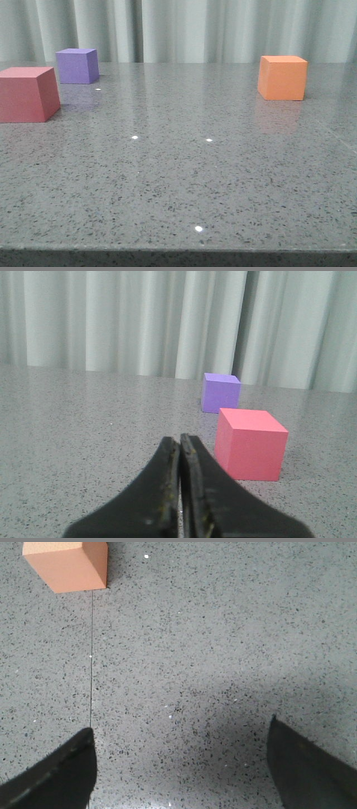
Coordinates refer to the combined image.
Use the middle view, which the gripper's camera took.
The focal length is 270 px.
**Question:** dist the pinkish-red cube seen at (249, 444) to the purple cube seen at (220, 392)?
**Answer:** 19.9 centimetres

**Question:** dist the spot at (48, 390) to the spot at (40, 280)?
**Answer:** 29.5 centimetres

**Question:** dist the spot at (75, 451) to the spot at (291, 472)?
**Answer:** 25.5 centimetres

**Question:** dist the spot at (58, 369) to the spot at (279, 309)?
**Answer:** 58.1 centimetres

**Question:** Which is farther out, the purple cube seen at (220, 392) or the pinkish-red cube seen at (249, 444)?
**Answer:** The purple cube

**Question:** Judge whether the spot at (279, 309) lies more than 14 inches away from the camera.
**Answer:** Yes

